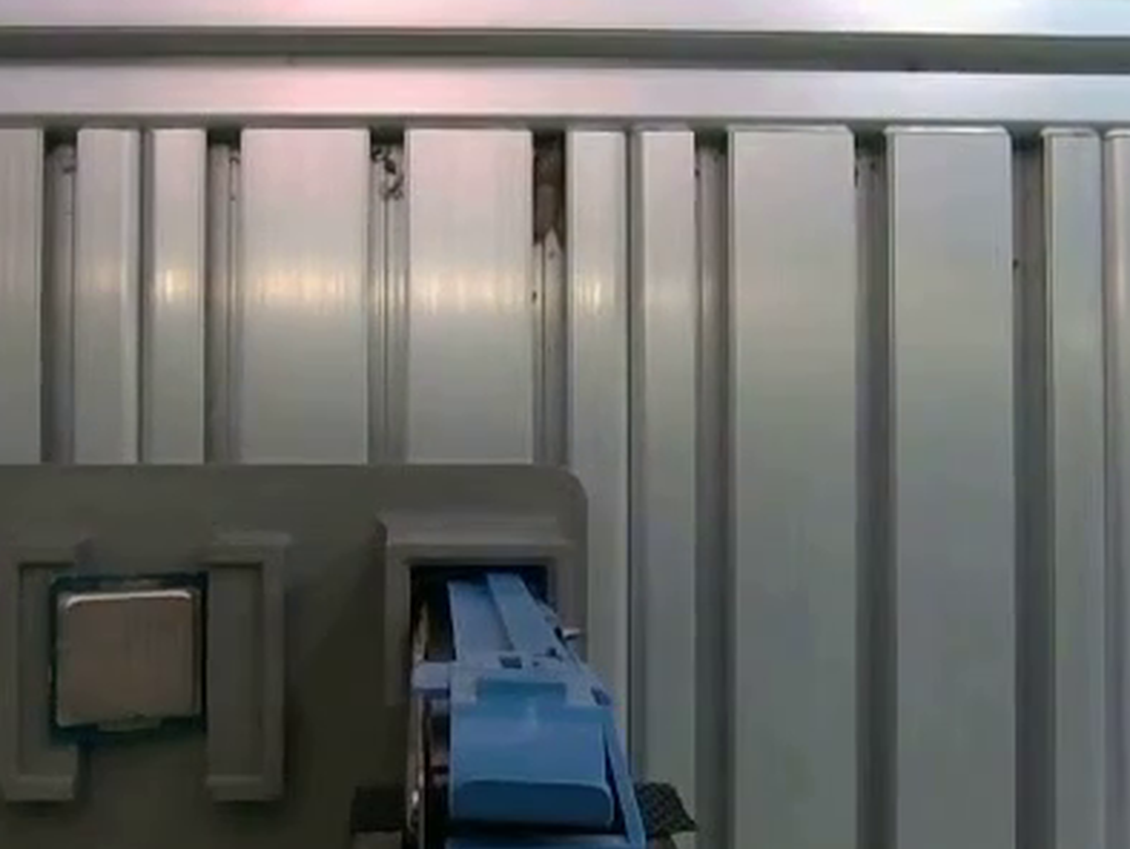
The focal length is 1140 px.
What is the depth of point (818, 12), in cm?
28.0
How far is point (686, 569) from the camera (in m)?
0.279
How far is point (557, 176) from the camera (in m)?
0.284
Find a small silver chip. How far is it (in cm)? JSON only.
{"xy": [127, 643], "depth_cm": 25.6}
